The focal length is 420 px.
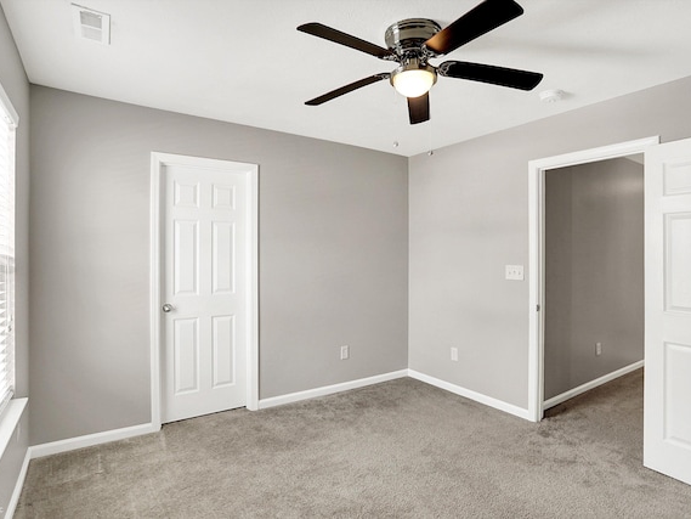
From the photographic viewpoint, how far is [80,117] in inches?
116

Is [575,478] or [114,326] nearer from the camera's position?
[575,478]

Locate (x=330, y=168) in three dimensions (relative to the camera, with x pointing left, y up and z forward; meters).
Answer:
(0.14, 0.89, 4.11)

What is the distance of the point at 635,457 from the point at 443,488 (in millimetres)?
1397

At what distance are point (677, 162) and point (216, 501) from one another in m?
3.31

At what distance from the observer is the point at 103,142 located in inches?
119

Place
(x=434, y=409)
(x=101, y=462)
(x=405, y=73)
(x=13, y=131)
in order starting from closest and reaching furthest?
(x=405, y=73) → (x=13, y=131) → (x=101, y=462) → (x=434, y=409)

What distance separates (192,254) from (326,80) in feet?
5.74

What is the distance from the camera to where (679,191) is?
2.48 meters

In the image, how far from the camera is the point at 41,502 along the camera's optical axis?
2325 millimetres

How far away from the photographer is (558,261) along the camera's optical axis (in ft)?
12.5

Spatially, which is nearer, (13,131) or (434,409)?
(13,131)

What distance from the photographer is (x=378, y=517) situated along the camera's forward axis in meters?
2.19

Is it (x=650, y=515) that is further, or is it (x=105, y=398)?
(x=105, y=398)

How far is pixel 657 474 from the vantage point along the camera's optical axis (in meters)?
2.56

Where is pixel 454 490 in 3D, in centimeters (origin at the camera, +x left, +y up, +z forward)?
(-63, -133, 242)

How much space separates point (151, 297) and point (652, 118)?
12.1 feet

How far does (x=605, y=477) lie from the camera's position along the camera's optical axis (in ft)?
8.33

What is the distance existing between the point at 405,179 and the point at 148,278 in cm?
276

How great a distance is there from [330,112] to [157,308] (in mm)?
1996

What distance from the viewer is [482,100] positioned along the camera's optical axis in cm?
292

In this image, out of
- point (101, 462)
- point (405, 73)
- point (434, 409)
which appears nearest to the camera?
point (405, 73)

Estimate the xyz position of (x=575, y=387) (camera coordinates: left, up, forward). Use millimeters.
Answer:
(-2191, -1217, 3978)
